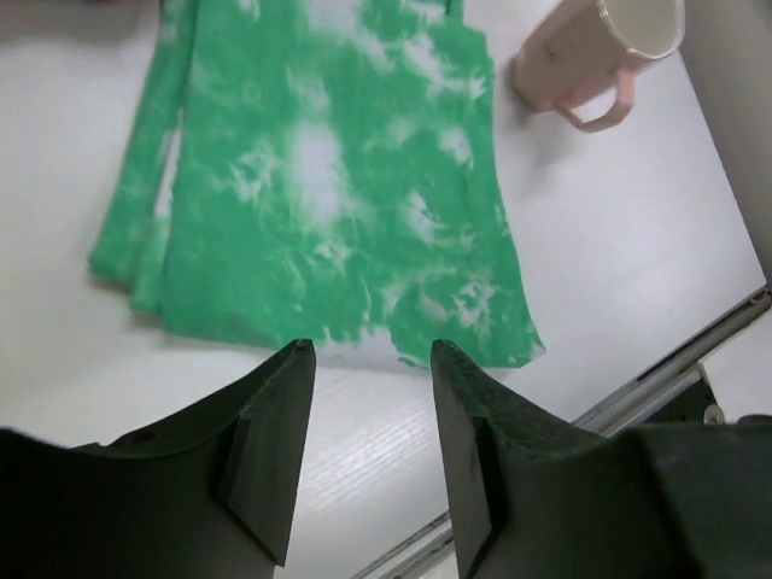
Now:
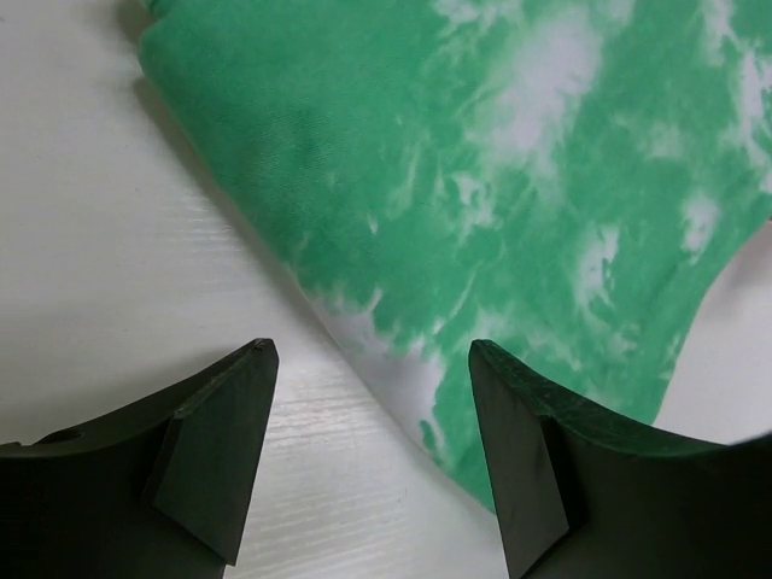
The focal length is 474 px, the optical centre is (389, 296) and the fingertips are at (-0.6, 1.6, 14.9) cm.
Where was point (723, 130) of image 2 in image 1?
[426, 93]
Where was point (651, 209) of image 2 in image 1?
[424, 164]
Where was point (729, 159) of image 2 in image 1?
[443, 101]
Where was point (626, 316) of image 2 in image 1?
[459, 223]
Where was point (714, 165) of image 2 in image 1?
[438, 112]
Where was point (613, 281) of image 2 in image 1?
[436, 214]
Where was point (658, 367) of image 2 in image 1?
[497, 232]
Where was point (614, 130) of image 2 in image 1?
[369, 153]
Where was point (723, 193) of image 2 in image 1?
[456, 118]
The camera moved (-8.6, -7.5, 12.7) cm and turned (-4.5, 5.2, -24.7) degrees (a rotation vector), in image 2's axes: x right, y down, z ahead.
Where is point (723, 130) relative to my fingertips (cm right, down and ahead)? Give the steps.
In image 1: (426, 93)
Lens distortion: small
Corrected for the turn = (426, 93) rotated by (4.5, -5.2, 24.7) degrees = (476, 77)
Shift in x = 476 − 723 = -247 px
Pixels from centre = 476 − 389 = 87 px
Depth = (focal length × move right − pixels from centre × move ahead) ÷ shift = (474 × (-8.6) − 87 × 12.7) ÷ (-247) = (-4076.4 − 1104.9) ÷ (-247) = -5181.3 ÷ (-247) = 21.0 cm
Right of the camera ≈ 15.0 cm
Down from the camera ≈ -7.4 cm
Offset = (right, down, depth) − fingertips = (15.0, -7.4, 21.0) − (-0.6, 1.6, 14.9) = (15.6, -9.0, 6.1) cm
If I closed now, would that point be between the fingertips? no
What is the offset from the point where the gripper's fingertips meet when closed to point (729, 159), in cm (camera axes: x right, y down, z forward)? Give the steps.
In image 1: (443, 101)
Lens distortion: small
Corrected for the turn = (443, 101) rotated by (4.5, -5.2, 24.7) degrees = (488, 93)
Shift in x = 488 − 729 = -241 px
Pixels from centre = 488 − 389 = 99 px
Depth = (focal length × move right − pixels from centre × move ahead) ÷ shift = (474 × (-8.6) − 99 × 12.7) ÷ (-241) = (-4076.4 − 1257.3) ÷ (-241) = -5333.7 ÷ (-241) = 22.1 cm
Right of the camera ≈ 16.1 cm
Down from the camera ≈ -6.5 cm
Offset = (right, down, depth) − fingertips = (16.1, -6.5, 22.1) − (-0.6, 1.6, 14.9) = (16.7, -8.1, 7.2) cm
If I closed now, would that point be between the fingertips? no
